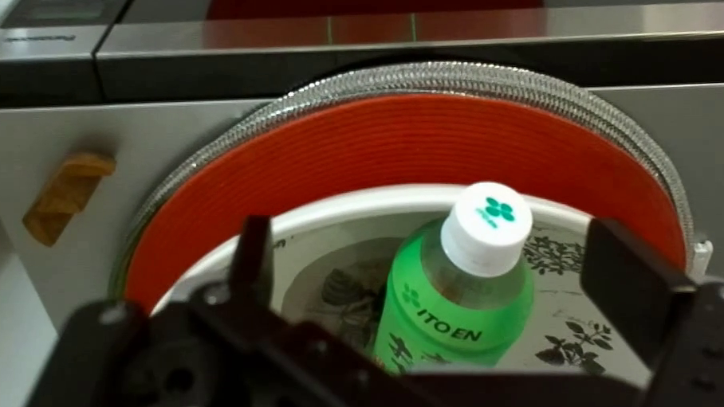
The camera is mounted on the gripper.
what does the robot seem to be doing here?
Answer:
picking up or placing a bottle
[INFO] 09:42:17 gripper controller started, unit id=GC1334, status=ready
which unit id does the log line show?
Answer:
GC1334
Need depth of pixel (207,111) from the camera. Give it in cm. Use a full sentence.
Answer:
Looking through the camera, pixel (207,111) is about 31.2 centimeters away.
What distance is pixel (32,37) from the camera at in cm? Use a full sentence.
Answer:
In this image, the depth of pixel (32,37) is roughly 30.6 centimeters.
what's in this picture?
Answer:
a black gripper is reaching around a green bottle with a white cap, which sits in a white container with dark plant designs, with a larger round red item behind it in front of a silver appliance.
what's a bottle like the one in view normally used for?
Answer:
holding a drink
